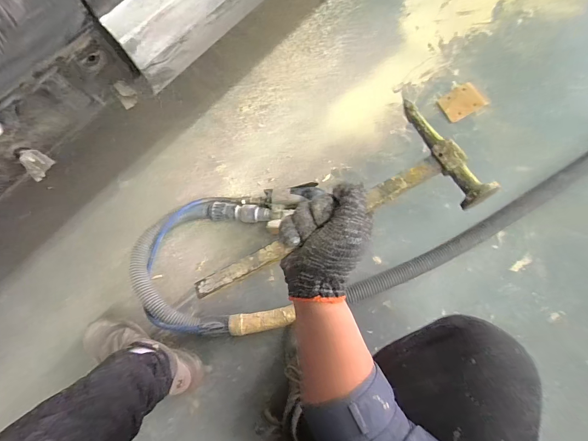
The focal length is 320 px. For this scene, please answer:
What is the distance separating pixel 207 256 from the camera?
0.76 meters

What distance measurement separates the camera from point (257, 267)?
0.35 m

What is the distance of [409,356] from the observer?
0.39m

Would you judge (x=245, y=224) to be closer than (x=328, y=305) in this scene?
No

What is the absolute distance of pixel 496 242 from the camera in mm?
728

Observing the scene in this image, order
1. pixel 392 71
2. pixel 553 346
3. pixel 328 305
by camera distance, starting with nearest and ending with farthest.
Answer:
pixel 328 305, pixel 553 346, pixel 392 71

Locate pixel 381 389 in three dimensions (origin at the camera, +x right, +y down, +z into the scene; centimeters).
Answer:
(8.9, 17.3, 33.1)

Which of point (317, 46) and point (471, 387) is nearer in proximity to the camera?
point (471, 387)

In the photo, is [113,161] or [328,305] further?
[113,161]

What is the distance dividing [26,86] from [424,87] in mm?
789

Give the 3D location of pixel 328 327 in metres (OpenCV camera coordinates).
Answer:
(0.034, 0.106, 0.320)

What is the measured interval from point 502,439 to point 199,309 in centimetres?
58.7

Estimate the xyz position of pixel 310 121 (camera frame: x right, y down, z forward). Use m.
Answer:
(0.042, -0.247, 0.797)

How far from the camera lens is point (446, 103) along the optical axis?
0.80 m

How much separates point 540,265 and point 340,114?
561mm

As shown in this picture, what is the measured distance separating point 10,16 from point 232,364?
26.66 inches

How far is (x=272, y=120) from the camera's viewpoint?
0.80m

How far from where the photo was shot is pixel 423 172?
336mm

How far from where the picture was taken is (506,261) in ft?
2.32

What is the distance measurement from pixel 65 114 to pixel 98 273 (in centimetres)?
47.6

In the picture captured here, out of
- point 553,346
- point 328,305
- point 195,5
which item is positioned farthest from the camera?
point 553,346

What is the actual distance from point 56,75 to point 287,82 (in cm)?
56.8

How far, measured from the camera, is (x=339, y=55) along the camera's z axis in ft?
2.73
